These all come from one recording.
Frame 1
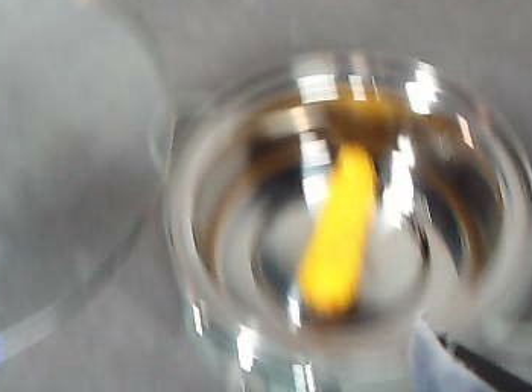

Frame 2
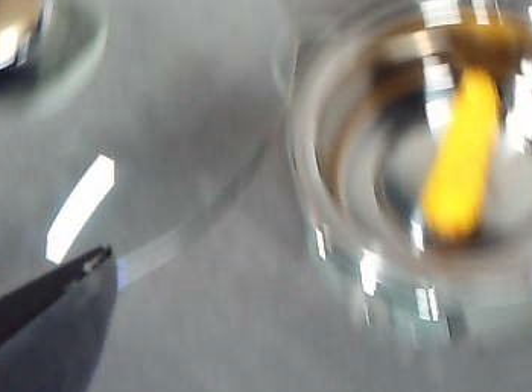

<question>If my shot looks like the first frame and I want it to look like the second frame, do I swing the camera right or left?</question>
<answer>left</answer>
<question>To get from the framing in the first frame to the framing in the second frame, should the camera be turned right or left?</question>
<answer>left</answer>
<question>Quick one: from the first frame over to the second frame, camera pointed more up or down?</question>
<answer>down</answer>
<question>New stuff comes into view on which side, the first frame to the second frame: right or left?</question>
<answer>left</answer>
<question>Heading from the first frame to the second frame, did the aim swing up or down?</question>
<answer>down</answer>
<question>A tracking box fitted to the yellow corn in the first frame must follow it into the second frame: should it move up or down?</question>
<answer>up</answer>
